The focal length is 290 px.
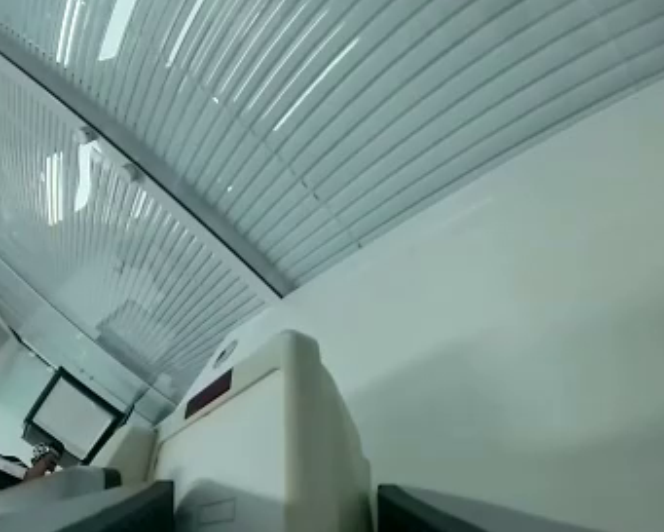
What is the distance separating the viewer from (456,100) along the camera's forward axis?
0.945 ft

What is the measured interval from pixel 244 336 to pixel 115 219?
366mm

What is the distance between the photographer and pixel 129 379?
4.040 ft

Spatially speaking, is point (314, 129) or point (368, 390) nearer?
point (368, 390)

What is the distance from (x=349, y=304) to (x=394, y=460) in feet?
0.615

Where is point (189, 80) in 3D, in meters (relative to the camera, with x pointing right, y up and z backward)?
(-0.170, 0.251, -0.341)

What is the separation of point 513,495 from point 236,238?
467 millimetres

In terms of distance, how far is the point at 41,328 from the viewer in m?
1.384

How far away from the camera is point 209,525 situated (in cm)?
5.7

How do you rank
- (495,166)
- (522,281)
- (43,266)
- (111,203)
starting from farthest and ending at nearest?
(43,266)
(111,203)
(495,166)
(522,281)

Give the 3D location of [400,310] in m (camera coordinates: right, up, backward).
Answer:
(0.055, -0.034, -0.235)

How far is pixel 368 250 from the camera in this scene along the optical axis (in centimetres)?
38.8

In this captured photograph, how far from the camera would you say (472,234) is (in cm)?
24.9

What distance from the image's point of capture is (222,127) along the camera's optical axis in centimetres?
37.2

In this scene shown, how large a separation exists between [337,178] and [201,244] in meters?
0.267

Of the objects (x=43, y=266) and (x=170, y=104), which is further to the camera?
(x=43, y=266)

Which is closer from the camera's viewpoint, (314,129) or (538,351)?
(538,351)

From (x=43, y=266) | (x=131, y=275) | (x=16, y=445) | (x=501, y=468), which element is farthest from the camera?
(x=16, y=445)

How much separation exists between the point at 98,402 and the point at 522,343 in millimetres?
1812

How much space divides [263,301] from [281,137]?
0.280 meters

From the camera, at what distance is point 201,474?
0.073 metres

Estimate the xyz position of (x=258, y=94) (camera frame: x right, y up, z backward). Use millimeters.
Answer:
(-80, 209, -337)

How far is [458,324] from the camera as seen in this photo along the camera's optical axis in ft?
0.588
